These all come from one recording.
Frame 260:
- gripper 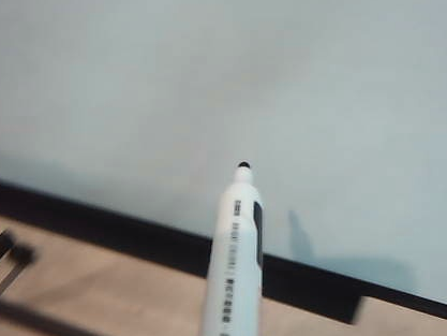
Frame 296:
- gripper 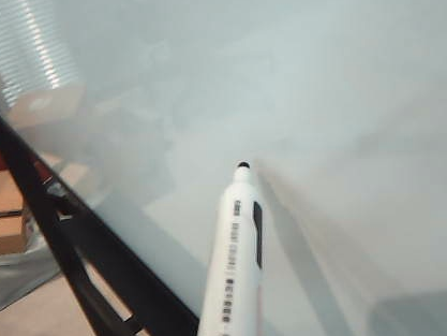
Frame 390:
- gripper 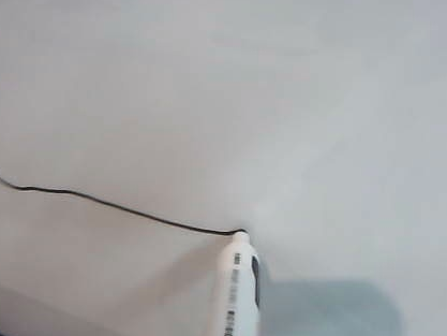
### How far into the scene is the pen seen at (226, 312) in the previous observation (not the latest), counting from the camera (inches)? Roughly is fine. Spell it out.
Four inches

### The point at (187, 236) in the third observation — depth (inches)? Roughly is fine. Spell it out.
Nine inches

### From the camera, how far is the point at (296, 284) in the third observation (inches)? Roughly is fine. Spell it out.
Eight inches

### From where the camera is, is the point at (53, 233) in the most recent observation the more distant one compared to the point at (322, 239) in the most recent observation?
Yes

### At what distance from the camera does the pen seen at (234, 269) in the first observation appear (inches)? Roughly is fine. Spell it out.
Five inches

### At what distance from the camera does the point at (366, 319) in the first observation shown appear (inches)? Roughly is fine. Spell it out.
Fourteen inches

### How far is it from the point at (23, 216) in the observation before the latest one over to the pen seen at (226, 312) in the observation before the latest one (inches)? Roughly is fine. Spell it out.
Seventy-four inches

